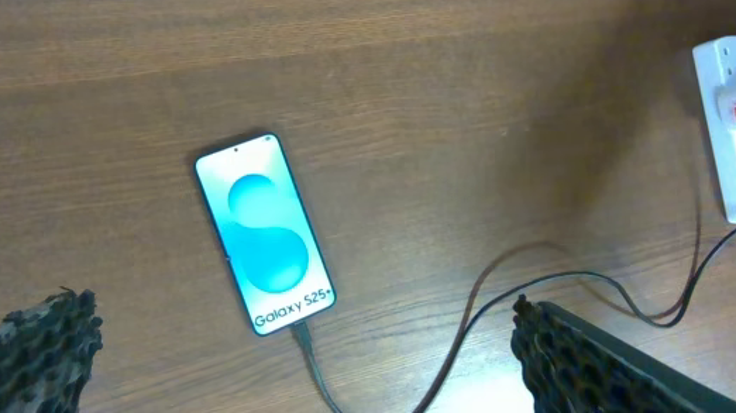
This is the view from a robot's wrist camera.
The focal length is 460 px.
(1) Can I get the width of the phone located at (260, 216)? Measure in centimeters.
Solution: 7.5 centimeters.
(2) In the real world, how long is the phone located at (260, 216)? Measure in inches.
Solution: 6.2 inches.
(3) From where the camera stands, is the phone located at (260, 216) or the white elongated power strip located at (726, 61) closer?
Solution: The phone.
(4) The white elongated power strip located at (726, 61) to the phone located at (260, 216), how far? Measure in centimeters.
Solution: 53.5 centimeters.
